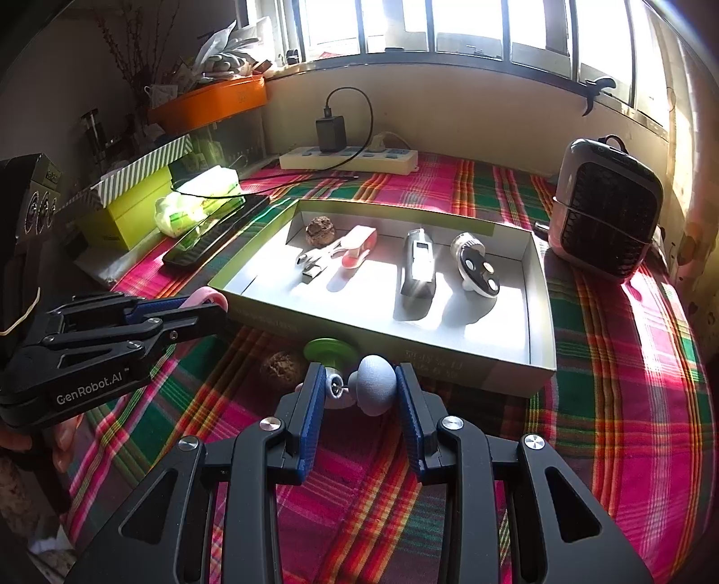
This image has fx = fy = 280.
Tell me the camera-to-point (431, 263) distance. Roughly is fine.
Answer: Approximately 209 mm.
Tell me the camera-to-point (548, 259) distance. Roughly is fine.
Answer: Approximately 237 mm.
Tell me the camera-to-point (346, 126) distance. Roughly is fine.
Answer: Approximately 505 mm.
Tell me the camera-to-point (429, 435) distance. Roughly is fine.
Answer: Approximately 72 mm.
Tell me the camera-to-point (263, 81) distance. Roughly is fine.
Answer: Approximately 433 mm.
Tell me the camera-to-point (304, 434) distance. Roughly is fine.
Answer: Approximately 76 mm.
